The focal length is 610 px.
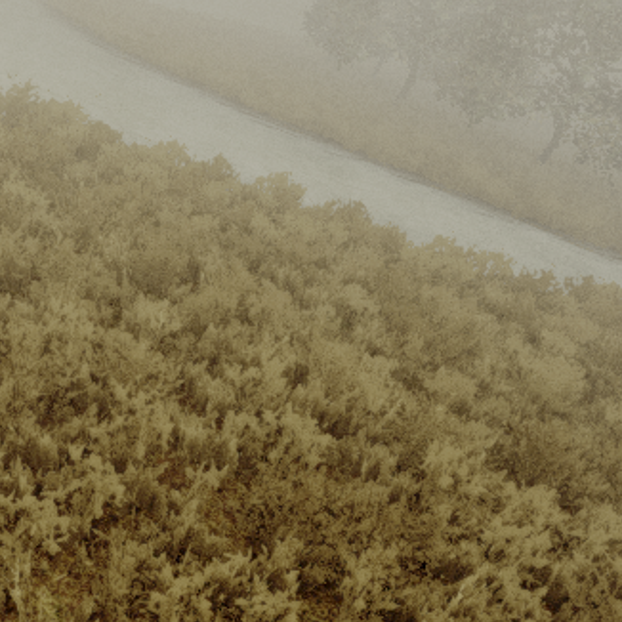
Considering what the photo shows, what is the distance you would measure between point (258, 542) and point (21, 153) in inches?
242

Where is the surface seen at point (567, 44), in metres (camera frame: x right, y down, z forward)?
(8.40, -8.82, 23.52)

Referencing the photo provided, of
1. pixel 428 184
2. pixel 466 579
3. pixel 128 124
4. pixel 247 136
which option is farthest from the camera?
pixel 428 184

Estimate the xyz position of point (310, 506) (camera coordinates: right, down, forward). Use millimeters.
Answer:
(-20, 1273, 3876)

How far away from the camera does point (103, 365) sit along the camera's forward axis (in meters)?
4.46

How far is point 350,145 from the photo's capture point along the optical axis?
18.8 meters

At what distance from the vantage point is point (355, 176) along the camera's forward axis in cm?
1645

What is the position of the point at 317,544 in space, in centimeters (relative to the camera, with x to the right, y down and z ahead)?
(3, 158, 402)

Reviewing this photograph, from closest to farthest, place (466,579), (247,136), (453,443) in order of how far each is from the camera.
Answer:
(466,579) → (453,443) → (247,136)

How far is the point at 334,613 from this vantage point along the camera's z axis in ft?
12.8

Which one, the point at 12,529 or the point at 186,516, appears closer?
the point at 12,529

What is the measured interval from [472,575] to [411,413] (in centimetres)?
212

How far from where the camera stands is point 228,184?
1000 centimetres

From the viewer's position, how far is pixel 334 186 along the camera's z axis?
14.9 m

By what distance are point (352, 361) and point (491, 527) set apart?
71.8 inches

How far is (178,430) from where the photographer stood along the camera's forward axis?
4.59m

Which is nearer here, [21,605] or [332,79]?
[21,605]

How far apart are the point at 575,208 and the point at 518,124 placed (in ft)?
83.5

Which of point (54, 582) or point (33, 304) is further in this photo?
point (33, 304)

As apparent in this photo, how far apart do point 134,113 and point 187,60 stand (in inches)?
249

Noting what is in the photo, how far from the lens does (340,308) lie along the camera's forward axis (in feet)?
26.3

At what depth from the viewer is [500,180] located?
63.1 feet
